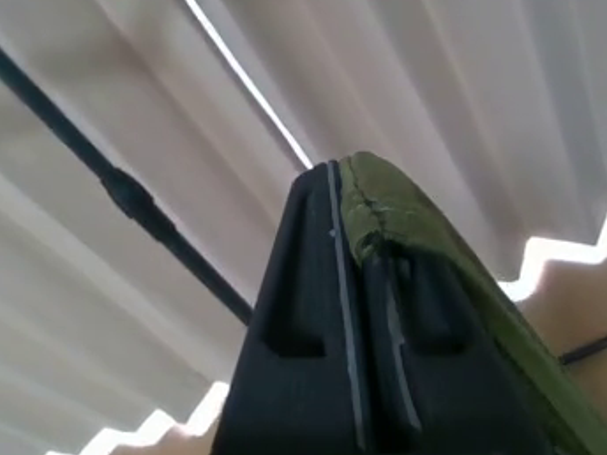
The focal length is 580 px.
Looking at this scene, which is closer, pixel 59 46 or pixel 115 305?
pixel 59 46

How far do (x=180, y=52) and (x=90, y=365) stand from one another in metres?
0.779

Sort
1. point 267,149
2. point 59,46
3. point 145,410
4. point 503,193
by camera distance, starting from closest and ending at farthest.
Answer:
1. point 59,46
2. point 267,149
3. point 503,193
4. point 145,410

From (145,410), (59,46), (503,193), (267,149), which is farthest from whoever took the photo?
(145,410)

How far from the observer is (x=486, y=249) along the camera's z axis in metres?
1.130

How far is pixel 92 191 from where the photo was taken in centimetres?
92.3

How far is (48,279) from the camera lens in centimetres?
105.1

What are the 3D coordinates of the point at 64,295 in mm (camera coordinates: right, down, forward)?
(-449, 126, 1087)

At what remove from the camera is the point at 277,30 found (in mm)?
772

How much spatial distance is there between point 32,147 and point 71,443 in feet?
3.084

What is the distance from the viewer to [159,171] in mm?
892

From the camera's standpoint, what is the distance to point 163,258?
1.048 metres

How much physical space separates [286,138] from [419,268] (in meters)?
0.797

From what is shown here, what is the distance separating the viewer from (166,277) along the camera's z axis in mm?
1083

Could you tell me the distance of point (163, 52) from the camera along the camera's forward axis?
77.6 cm

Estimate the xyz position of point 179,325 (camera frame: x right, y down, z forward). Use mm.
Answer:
(-255, 197, 1187)

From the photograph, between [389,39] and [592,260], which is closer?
[389,39]

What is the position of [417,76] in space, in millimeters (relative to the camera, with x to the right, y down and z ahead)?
(164, -221, 834)

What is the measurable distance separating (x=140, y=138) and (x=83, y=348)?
566 millimetres

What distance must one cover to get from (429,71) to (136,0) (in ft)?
1.377

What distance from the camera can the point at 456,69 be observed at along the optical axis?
0.866 m

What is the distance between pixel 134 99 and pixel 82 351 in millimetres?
630

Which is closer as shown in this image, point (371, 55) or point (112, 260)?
point (371, 55)
